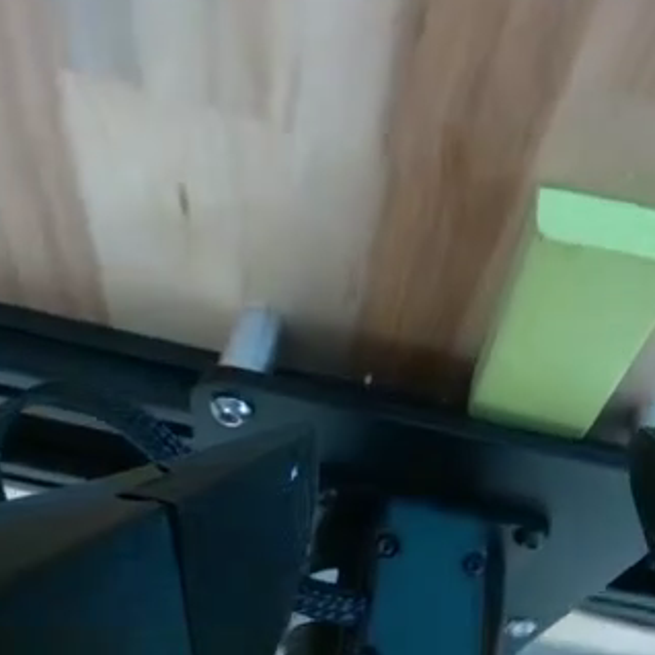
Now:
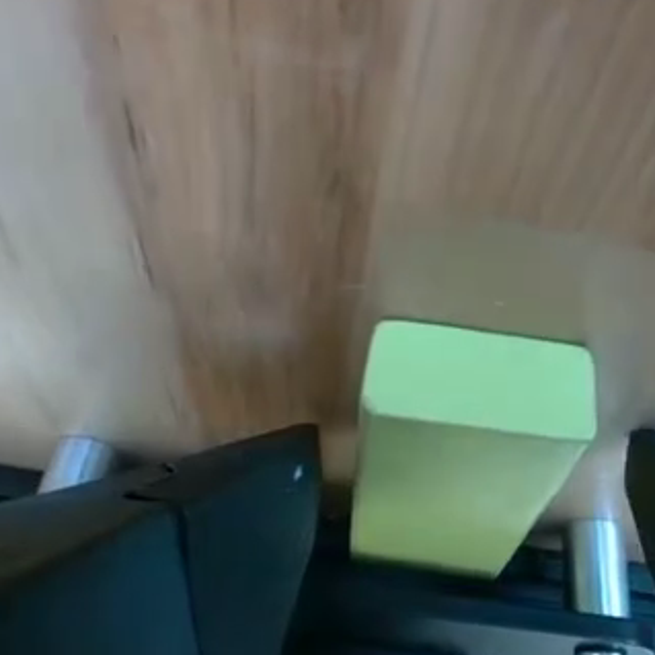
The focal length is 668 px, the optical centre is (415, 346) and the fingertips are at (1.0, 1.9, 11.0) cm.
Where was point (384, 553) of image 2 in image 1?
[502, 405]
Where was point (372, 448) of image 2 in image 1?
[524, 282]
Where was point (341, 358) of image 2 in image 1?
[501, 222]
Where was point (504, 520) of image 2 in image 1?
[599, 372]
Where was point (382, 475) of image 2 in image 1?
[521, 314]
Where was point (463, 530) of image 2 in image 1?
[564, 383]
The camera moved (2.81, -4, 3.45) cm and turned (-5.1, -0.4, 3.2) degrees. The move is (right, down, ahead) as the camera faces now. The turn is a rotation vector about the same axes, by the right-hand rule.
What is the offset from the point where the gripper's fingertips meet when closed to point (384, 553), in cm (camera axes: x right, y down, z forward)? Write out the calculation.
Same point in image 1: (502, 405)
Lens distortion: small
Corrected for the turn = (502, 405) rotated by (5.1, 0.4, -3.2) degrees = (508, 340)
Shift in y = 340 - 553 = -213 px
Pixels from centre = 340 - 346 = -6 px
Depth = (focal length * move down - pixels from centre * move ahead) / shift = (668 * (-4) - (-6) * 3.45) / (-213) = (-2672 - (-20.7)) / (-213) = -2651.3 / (-213) = 12.4 cm
Right of the camera = (x - centre x) * depth / focal length = (384 - 415) * 12.4 / 668 = -0.6 cm
Down from the camera = (y - centre y) * depth / focal length = (553 - 346) * 12.4 / 668 = 3.8 cm
From the fingertips = (right, down, depth) - fingertips = (-0.6, 3.8, 12.4) - (1.0, 1.9, 11.0) = (-1.6, 1.9, 1.4) cm
Between the fingers? no
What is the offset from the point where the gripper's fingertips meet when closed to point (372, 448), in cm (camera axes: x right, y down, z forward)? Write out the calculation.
Same point in image 1: (524, 282)
Lens distortion: small
Corrected for the turn = (524, 282) rotated by (5.1, 0.4, -3.2) degrees = (525, 215)
Shift in y = 215 - 448 = -233 px
Pixels from centre = 215 - 346 = -131 px
Depth = (focal length * move down - pixels from centre * move ahead) / shift = (668 * (-4) - (-131) * 3.45) / (-233) = (-2672 - (-451.95)) / (-233) = -2220.05 / (-233) = 9.5 cm
Right of the camera = (x - centre x) * depth / focal length = (372 - 415) * 9.5 / 668 = -0.6 cm
Down from the camera = (y - centre y) * depth / focal length = (448 - 346) * 9.5 / 668 = 1.5 cm
From the fingertips = (right, down, depth) - fingertips = (-0.6, 1.5, 9.5) - (1.0, 1.9, 11.0) = (-1.6, -0.4, -1.5) cm
Between the fingers? yes
